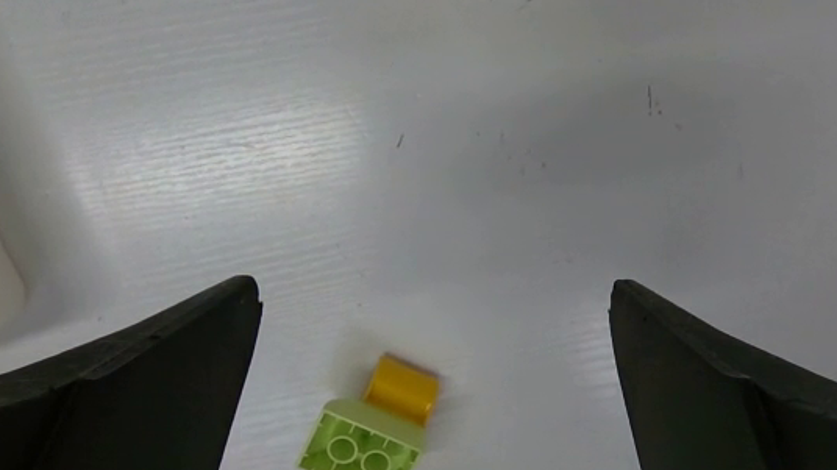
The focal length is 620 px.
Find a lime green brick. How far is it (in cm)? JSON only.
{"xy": [364, 448], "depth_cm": 26.8}
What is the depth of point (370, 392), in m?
0.28
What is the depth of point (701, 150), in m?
0.28
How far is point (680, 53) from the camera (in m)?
0.28
